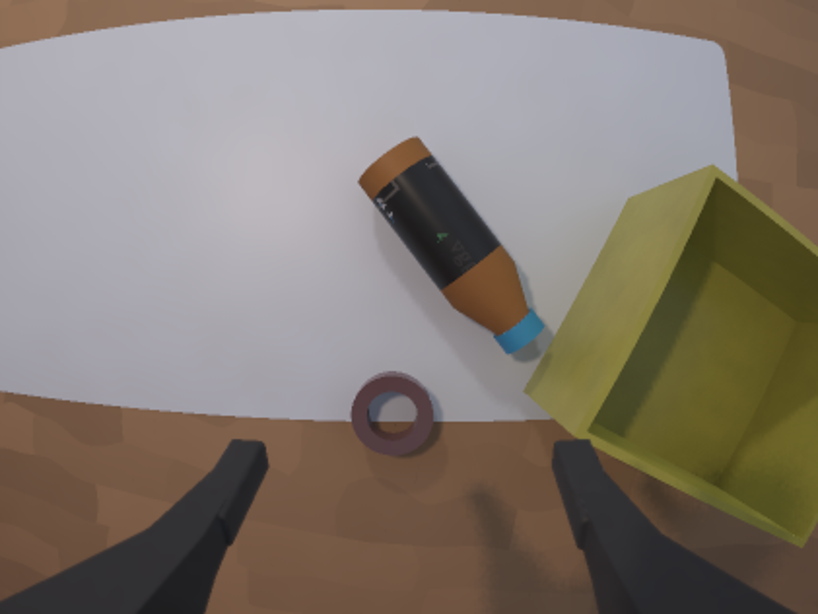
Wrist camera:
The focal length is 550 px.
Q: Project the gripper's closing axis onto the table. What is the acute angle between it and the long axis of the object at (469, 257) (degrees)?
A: ~53 deg
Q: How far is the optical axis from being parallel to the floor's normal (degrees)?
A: ~2 deg
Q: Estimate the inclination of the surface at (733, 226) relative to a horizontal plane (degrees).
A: ~90 deg
